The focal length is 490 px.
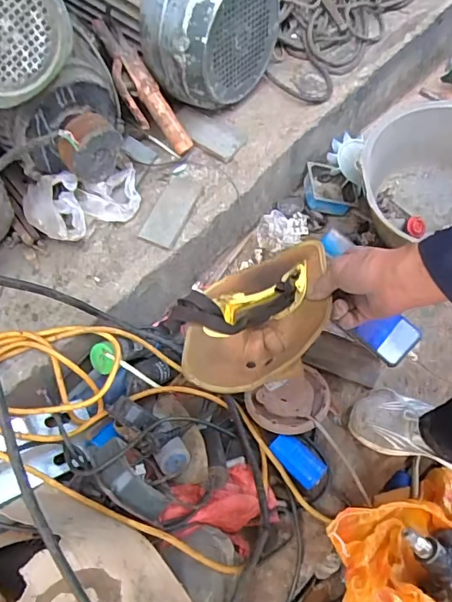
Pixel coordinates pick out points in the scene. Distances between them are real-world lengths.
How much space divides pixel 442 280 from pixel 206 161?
24.07 inches

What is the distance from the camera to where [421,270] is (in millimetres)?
481

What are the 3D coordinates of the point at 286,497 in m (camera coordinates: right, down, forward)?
(0.103, 0.335, 0.798)

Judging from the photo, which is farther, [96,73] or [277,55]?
[277,55]

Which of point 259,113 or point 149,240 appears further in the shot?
point 259,113

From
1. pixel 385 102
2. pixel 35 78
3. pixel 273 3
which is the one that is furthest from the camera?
pixel 385 102

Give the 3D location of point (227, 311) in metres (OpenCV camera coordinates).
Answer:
(0.003, 0.017, 0.695)

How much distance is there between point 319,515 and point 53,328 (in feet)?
1.780

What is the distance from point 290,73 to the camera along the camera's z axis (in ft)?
3.471

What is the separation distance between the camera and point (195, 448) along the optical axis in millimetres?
770

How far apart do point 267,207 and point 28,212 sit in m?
0.471

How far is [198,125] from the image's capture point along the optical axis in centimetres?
98.6

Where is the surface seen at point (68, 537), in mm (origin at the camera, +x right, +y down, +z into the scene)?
(-202, 306, 604)

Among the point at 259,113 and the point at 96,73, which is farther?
the point at 259,113

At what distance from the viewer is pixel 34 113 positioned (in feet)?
2.574

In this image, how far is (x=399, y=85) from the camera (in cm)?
120.0

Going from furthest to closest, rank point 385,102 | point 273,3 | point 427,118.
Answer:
1. point 385,102
2. point 427,118
3. point 273,3

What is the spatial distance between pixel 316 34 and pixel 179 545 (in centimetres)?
101.3

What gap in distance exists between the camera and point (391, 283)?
1.644 feet

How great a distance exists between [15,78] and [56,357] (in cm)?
40.0

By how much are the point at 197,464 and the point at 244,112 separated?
27.13 inches

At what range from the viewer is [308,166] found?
1079 mm

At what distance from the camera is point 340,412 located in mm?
888
